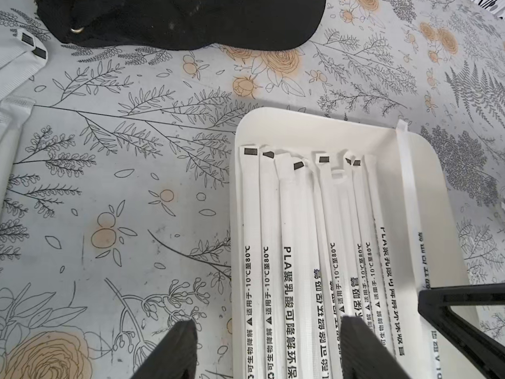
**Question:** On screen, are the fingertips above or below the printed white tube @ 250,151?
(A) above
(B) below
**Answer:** B

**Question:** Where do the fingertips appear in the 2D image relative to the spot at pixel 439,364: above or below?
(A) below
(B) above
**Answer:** B

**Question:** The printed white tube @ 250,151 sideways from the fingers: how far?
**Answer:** left by 0.010 metres

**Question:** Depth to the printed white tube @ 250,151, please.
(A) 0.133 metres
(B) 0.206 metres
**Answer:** B

